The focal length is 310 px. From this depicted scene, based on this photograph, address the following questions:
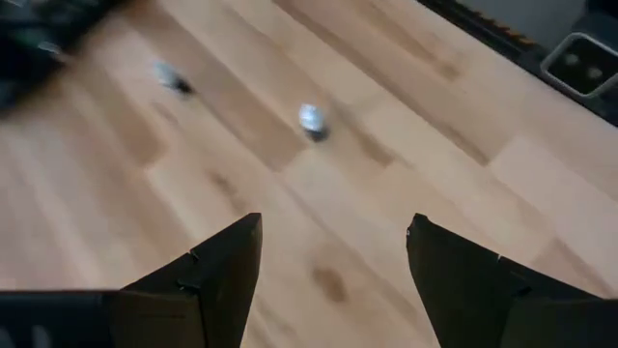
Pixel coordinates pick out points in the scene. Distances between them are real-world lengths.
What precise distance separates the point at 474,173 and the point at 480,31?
0.145m

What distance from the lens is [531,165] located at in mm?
258

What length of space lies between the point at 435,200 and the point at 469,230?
1.37 inches

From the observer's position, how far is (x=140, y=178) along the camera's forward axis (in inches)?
12.63

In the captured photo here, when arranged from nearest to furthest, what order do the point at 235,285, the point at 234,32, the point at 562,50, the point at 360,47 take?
the point at 235,285 → the point at 562,50 → the point at 360,47 → the point at 234,32

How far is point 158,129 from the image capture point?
1.095ft

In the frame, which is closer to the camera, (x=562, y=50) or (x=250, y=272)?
(x=250, y=272)

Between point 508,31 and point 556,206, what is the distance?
170 millimetres

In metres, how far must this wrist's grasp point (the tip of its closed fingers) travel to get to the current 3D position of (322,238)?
0.164

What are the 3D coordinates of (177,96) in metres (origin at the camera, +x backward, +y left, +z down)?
(-0.343, 0.148, -0.089)

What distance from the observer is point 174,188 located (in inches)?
12.20

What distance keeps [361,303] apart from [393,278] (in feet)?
0.105

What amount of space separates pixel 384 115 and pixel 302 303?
0.598 ft

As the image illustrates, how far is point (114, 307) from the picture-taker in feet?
0.115

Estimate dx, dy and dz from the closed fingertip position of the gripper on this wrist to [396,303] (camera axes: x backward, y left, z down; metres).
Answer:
(-0.136, -0.057, 0.080)

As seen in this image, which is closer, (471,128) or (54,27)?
(471,128)

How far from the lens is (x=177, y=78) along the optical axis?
1.139 ft

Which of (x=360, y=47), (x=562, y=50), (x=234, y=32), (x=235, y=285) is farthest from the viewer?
(x=234, y=32)

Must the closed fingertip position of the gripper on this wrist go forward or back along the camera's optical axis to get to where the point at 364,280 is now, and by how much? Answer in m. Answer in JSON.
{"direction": "forward", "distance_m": 0.145}

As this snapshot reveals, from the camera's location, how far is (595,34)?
227 millimetres

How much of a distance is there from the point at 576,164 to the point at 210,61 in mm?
365

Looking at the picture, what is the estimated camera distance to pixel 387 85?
0.302 m

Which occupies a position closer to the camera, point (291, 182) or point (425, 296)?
point (425, 296)

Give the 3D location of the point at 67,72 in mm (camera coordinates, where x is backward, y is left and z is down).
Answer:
(-382, 302, -129)

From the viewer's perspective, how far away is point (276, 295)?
0.263 m

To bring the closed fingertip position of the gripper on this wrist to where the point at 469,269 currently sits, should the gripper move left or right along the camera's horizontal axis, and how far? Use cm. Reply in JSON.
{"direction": "right", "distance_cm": 2.6}

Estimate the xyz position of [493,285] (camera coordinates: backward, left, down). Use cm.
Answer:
(-6.4, -3.8, 2.2)
